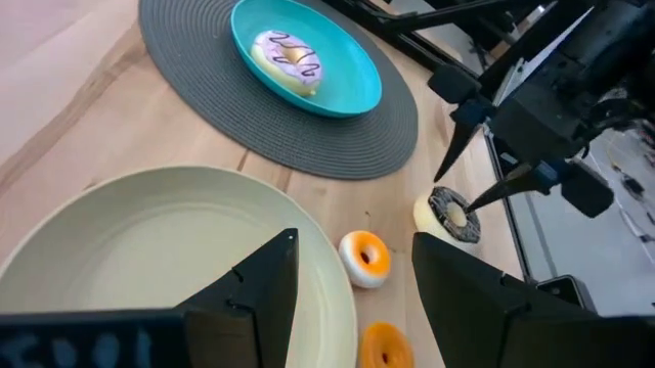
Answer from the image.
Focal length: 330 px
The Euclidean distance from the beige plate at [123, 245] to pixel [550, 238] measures 2743 millimeters.
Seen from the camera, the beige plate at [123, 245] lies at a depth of 201 millimeters.
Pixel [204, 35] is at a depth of 352 millimeters.
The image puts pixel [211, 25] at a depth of 366 millimeters.
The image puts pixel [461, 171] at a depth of 473 millimeters.
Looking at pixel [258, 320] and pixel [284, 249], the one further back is pixel [284, 249].
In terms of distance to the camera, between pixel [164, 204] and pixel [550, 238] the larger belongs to pixel [550, 238].
